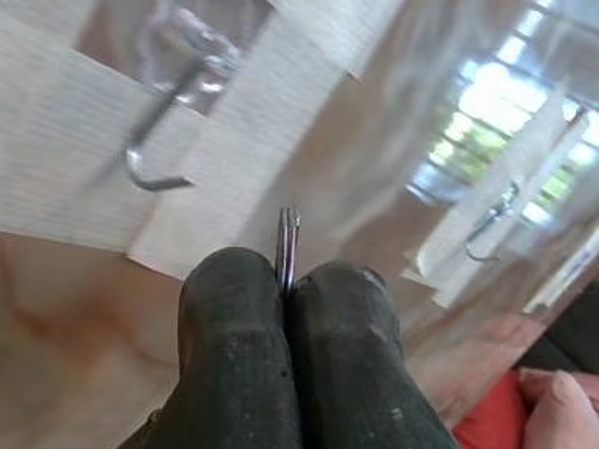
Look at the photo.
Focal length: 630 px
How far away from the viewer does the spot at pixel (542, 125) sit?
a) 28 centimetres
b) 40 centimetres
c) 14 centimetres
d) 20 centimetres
a

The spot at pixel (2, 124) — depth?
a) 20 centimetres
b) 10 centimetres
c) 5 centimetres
b

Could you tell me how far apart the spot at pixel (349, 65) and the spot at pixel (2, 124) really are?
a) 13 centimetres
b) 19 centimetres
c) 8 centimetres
c

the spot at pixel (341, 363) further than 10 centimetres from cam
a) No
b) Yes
a

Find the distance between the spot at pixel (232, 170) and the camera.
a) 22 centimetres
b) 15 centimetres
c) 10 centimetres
b

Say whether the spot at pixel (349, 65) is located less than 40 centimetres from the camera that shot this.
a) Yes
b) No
a

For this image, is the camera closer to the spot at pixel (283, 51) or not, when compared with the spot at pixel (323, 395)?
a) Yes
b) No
b

